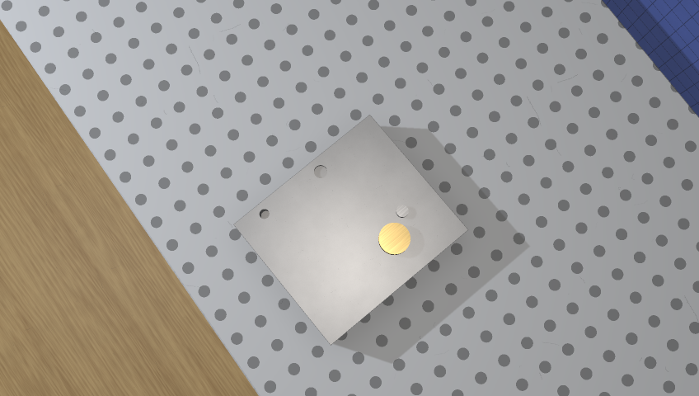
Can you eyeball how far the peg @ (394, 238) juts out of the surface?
1.1 cm

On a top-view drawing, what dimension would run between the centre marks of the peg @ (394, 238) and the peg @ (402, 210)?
3.4 cm

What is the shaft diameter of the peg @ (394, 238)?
3.7 cm

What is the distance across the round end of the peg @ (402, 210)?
1.4 cm

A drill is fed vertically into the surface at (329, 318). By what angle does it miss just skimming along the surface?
90 deg

